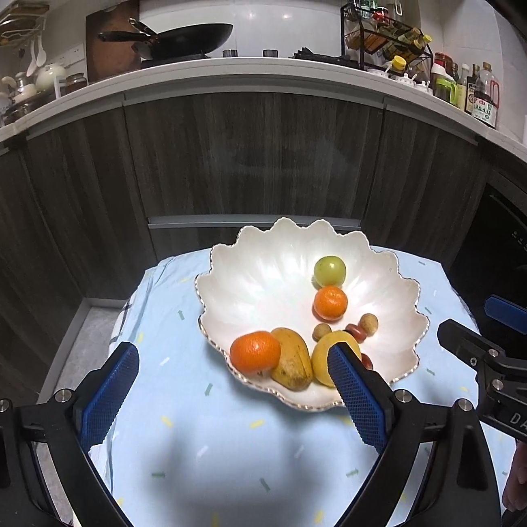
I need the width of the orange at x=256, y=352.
4.8cm
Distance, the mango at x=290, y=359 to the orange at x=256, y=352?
4.5cm
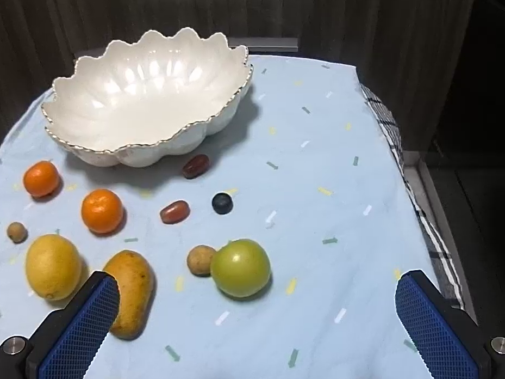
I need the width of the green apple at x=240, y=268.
4.7cm
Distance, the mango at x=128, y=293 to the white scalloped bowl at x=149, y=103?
30.4cm
